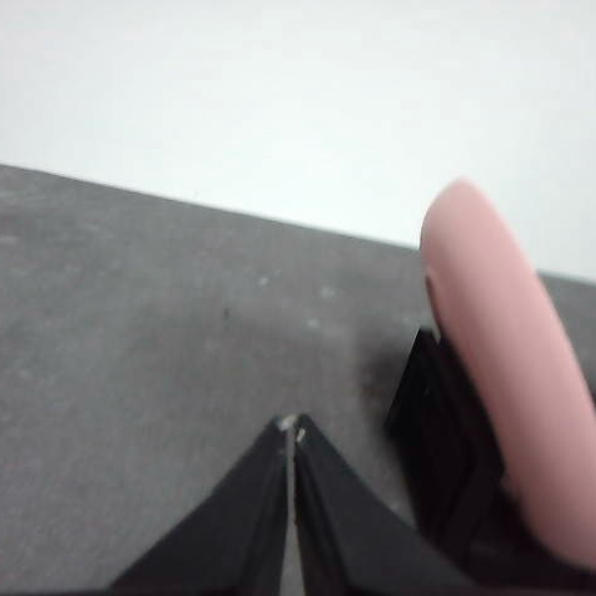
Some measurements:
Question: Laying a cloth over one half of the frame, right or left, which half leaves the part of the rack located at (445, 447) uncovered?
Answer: left

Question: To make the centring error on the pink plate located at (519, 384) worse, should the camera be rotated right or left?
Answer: left

